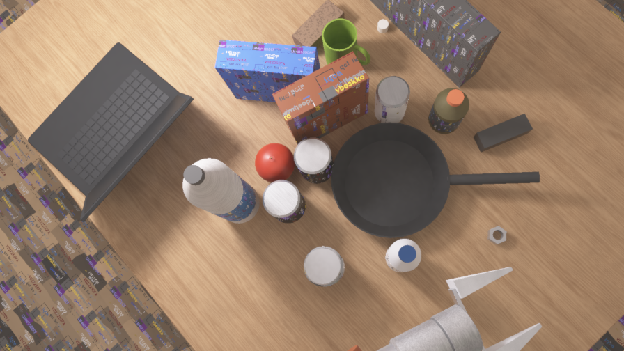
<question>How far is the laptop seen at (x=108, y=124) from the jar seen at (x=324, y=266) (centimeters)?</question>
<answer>59.8</answer>
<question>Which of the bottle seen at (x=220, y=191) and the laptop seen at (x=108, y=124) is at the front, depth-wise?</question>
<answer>bottle</answer>
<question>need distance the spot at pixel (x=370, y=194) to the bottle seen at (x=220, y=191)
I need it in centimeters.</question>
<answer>35.6</answer>
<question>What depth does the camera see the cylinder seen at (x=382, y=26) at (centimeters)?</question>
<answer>111.7</answer>
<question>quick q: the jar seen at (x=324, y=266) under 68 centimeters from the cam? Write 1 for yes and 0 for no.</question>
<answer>0</answer>
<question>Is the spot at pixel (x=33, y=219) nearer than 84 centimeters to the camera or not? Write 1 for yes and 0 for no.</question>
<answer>0</answer>
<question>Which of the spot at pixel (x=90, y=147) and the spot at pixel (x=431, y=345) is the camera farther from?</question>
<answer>spot at pixel (x=90, y=147)</answer>
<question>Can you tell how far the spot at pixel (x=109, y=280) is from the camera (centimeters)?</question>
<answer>191.5</answer>
